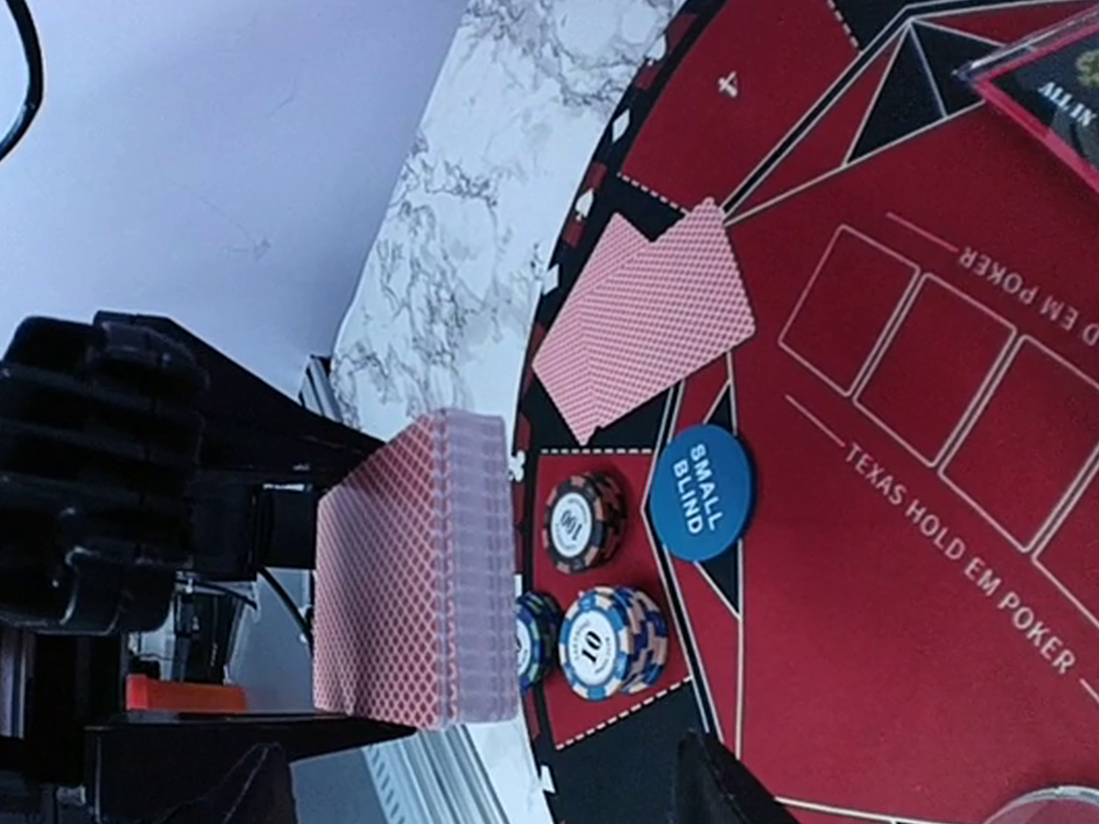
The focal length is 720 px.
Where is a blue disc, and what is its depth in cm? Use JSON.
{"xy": [698, 499], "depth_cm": 24.3}
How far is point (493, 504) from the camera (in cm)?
14.0
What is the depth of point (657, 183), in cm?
29.1
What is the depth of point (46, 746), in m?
0.118
